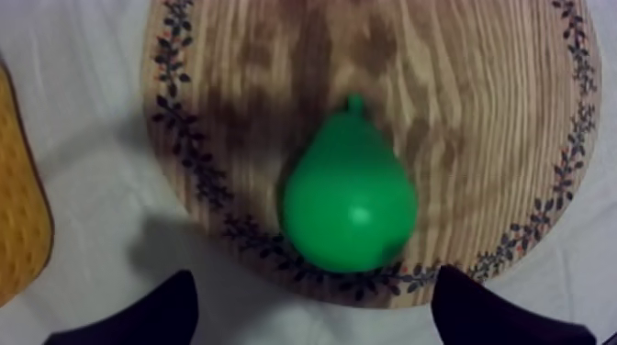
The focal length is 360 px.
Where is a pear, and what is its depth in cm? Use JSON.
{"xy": [350, 201], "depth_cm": 16.2}
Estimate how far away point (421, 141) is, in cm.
21.3
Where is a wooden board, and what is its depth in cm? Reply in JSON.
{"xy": [472, 70], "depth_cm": 20.5}
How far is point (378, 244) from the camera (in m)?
0.166
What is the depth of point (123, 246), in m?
0.238
